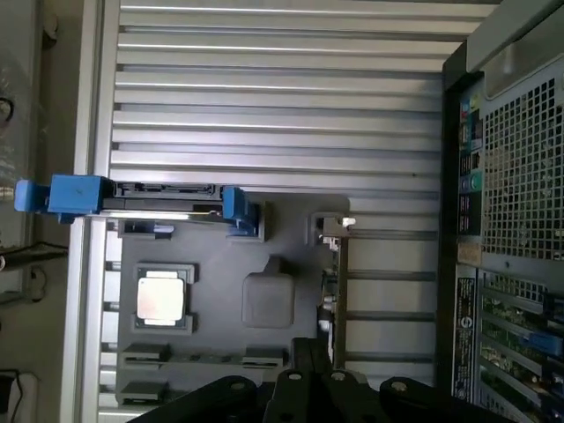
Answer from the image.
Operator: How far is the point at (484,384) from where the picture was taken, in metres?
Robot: roughly 0.29 m
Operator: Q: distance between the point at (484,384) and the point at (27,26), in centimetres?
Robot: roughly 146 cm
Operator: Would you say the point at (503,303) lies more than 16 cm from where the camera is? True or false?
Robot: true
